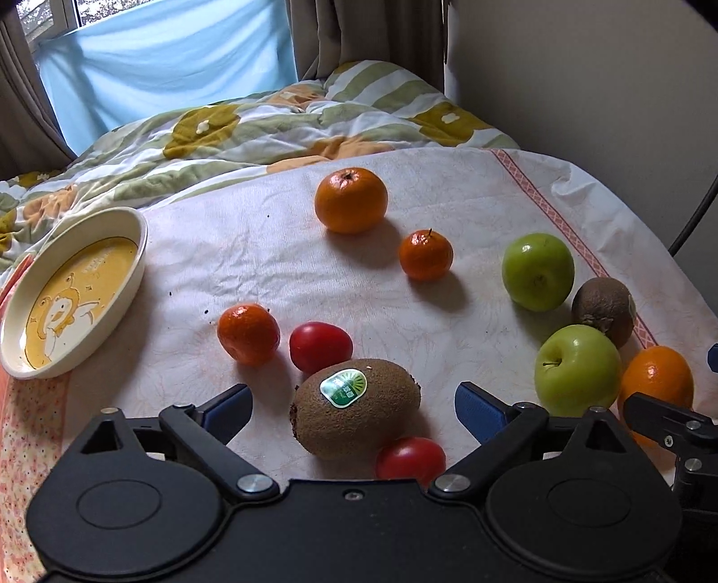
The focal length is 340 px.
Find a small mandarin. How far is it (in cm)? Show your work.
Pixel: (425, 254)
Edges: (399, 260), (453, 251)
Size in pixels = √((453 − 399)² + (260 − 251)²) = 55 px
True size ≈ 3.8 cm
Distance from the camera = focal length × true size / size in pixels = 340 × 3.8 / 55 = 23.5 cm
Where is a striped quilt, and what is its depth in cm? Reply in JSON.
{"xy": [269, 121], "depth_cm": 72.8}
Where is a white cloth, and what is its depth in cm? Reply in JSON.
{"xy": [269, 251], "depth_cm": 26.2}
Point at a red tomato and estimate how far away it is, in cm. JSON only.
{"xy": [411, 458], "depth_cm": 14.1}
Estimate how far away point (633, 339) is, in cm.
19.3
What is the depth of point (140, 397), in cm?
18.8
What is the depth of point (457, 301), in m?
0.22
